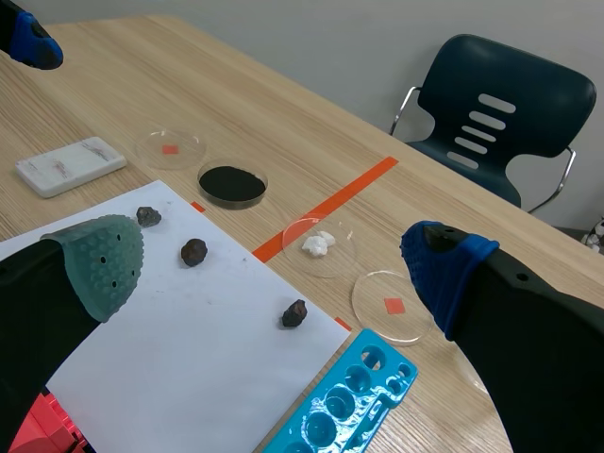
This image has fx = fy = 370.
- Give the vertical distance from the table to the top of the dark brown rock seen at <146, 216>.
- 0.7 inches
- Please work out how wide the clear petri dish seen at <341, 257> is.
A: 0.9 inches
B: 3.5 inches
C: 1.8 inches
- B
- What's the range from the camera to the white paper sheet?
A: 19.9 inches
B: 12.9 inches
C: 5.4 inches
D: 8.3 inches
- B
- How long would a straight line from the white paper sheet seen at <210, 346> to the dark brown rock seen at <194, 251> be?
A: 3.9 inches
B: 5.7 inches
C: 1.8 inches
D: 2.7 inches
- A
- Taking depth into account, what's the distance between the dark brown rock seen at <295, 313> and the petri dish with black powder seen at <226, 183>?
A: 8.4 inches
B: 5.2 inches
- A
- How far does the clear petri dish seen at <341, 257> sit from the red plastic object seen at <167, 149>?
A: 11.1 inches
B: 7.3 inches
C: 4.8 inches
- A
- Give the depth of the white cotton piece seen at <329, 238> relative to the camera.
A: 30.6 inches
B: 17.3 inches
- B
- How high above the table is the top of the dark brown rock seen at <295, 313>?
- 0.9 inches
